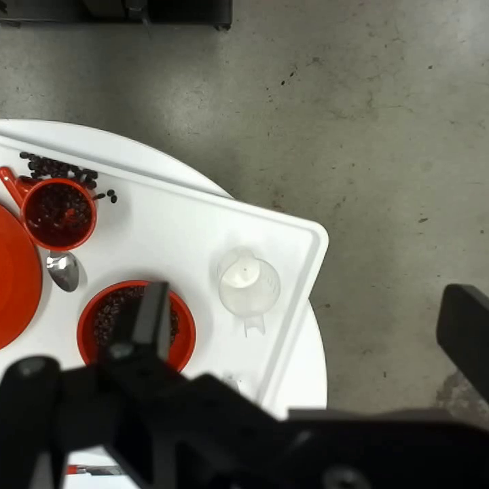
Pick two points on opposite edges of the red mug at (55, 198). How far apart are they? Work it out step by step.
Actual span ~ 8.2 cm
Opposite edges: (20, 216), (81, 185)
Apparent span = sqrt((81 - 20)**2 + (216 - 185)**2) = 68 px
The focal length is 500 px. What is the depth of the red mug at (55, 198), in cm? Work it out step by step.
Distance from the camera = focal length * actual span / apparent span = 500 * 8.2 / 68 = 60.3 cm
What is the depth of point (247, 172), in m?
1.481
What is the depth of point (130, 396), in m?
0.102
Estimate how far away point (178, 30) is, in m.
1.367
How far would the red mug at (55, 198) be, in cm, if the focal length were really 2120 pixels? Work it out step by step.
Distance from the camera = focal length * actual span / apparent span = 2120 * 8.2 / 68 = 255.6 cm
